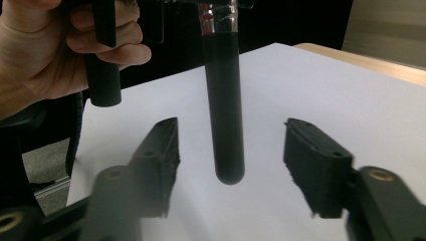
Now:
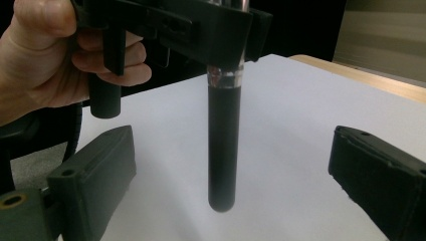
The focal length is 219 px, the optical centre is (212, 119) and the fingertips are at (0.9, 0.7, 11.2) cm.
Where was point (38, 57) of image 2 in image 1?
[32, 41]
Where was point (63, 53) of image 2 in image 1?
[58, 37]
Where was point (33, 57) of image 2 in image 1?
[27, 41]
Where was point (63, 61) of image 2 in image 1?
[59, 46]
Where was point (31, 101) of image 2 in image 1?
[29, 93]
